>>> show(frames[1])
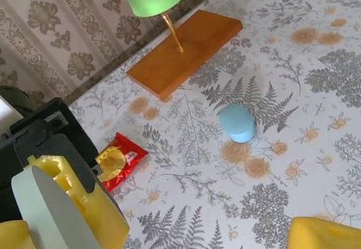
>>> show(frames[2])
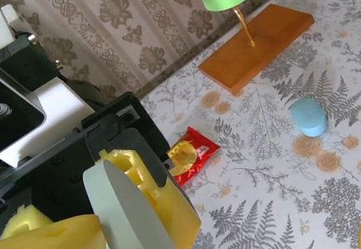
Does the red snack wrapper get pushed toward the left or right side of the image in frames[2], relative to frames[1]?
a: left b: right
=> b
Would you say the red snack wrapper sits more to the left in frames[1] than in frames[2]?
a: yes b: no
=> a
